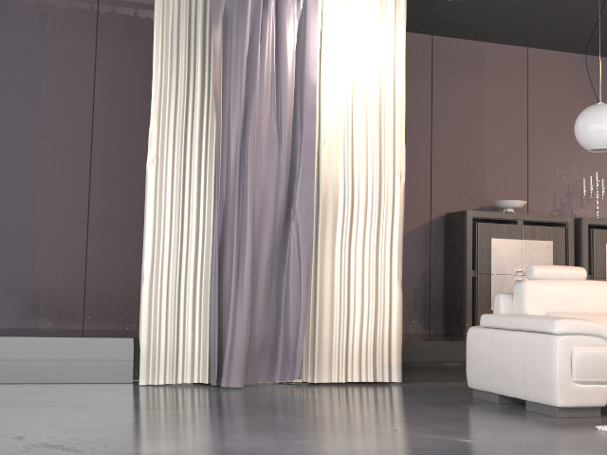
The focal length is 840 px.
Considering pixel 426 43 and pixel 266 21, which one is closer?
pixel 266 21

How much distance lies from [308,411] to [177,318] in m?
1.40

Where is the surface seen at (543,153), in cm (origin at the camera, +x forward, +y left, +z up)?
(800, -225, 70)

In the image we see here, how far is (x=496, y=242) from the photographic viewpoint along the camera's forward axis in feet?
23.9

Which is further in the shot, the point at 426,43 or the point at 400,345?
the point at 426,43

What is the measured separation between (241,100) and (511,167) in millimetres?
3253

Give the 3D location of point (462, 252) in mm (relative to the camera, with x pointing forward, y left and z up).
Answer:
(7270, -1355, -214)

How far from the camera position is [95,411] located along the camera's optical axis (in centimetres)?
424

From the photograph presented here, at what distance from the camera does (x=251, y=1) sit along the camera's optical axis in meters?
5.72

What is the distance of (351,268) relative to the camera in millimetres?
6026

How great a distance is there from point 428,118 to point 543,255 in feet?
5.15

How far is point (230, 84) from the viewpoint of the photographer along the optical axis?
5.64 meters

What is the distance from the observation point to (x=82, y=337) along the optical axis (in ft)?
18.0

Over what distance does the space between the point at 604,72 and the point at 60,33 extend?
5.16 metres

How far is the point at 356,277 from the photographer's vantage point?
603 centimetres

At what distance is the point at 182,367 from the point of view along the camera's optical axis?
5.55m

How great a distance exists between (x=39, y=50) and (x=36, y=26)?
197 millimetres

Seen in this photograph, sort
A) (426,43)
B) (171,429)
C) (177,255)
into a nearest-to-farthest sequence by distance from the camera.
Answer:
1. (171,429)
2. (177,255)
3. (426,43)

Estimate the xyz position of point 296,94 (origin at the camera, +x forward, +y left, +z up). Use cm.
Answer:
(588, 5, 93)

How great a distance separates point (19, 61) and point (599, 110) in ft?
13.9

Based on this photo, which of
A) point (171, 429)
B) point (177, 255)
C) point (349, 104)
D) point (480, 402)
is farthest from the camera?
point (349, 104)

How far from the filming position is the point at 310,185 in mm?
5782

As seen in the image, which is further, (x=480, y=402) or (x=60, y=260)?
(x=60, y=260)
